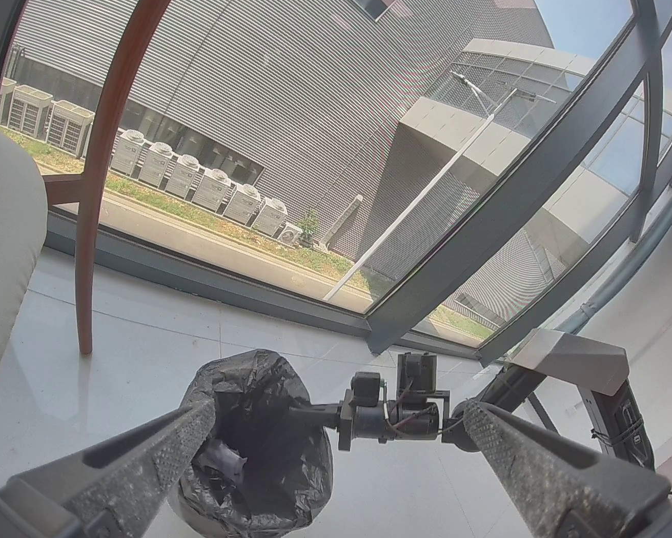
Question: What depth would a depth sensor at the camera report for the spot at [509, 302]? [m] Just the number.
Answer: 1.695

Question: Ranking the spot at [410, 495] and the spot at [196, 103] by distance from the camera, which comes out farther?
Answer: spot at [410, 495]

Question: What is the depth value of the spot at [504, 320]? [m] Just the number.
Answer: 1.859

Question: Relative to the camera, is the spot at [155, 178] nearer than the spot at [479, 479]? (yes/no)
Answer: yes

